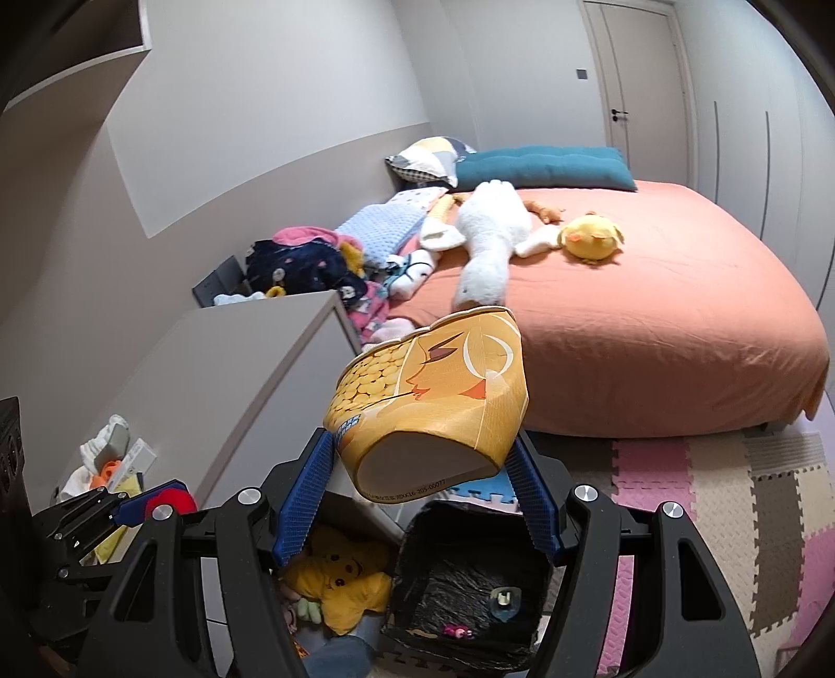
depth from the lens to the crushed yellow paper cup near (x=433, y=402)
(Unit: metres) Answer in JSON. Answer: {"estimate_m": 0.105}
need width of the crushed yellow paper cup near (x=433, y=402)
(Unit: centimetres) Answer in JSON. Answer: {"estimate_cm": 7.0}
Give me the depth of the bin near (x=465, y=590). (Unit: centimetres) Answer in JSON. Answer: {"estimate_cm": 67.2}
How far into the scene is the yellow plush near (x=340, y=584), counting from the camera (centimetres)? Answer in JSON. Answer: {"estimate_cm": 68.0}
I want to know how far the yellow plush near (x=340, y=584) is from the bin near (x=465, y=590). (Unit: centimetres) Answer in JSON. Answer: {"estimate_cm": 33.7}
